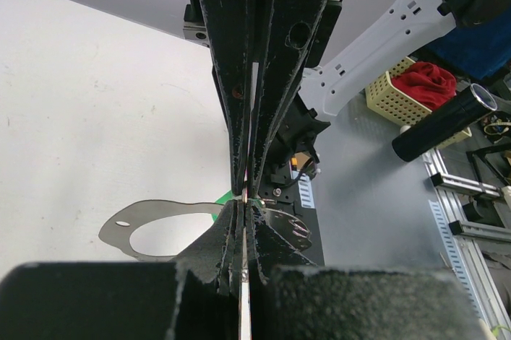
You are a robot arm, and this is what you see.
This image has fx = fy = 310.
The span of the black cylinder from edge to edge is 7 cm.
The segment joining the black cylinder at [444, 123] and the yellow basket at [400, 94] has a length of 13 cm.
